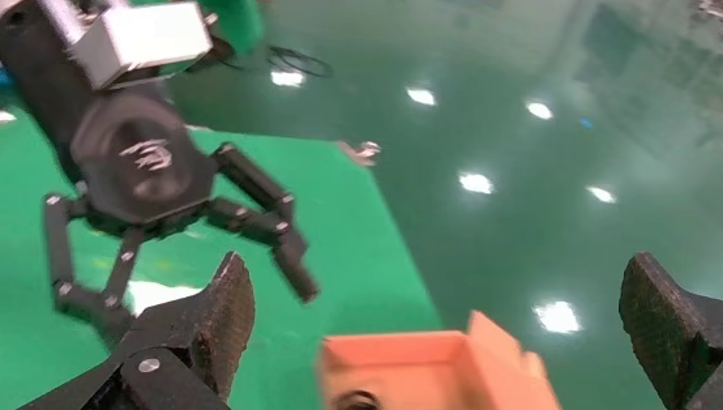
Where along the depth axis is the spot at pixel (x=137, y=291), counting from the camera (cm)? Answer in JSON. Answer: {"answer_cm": 77.3}
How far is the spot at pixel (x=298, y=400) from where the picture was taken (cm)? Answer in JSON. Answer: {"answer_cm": 71.6}
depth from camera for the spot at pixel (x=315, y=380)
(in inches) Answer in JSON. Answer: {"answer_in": 29.4}
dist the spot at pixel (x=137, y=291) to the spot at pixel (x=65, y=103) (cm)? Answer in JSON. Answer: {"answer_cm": 43.0}
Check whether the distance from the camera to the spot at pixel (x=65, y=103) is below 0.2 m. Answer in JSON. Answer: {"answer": false}
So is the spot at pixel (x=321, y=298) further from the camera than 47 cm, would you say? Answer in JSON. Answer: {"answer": true}
